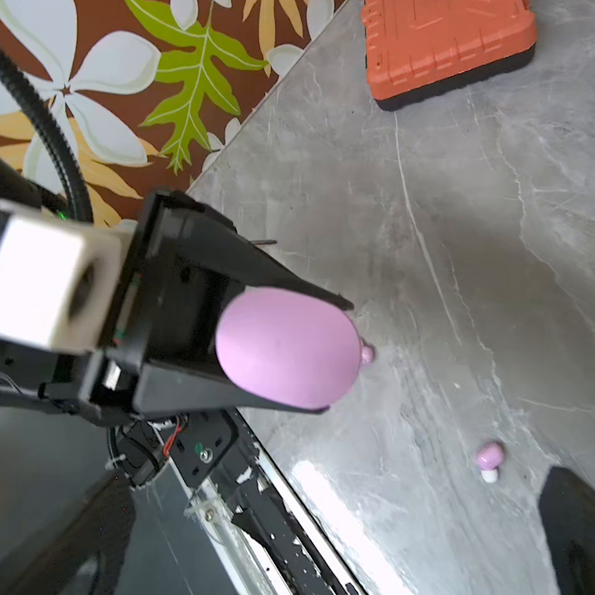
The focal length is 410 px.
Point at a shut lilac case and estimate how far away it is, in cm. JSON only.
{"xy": [285, 346], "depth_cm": 15.7}
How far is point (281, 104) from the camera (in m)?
0.641
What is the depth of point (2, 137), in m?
0.506
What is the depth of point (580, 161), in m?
0.400
